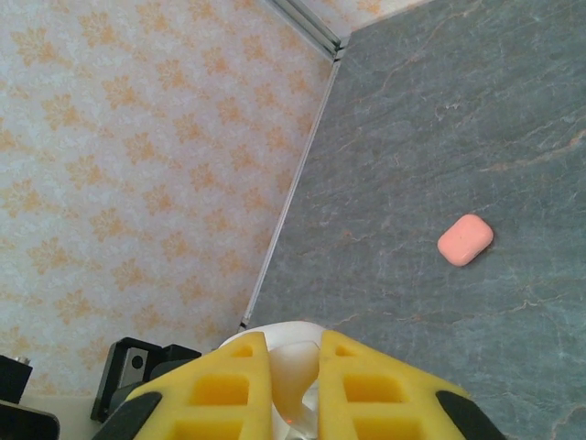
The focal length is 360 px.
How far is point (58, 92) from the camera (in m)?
0.539
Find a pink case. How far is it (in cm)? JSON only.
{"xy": [469, 237], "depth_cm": 40.8}
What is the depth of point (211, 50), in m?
0.676
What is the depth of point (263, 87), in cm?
75.3
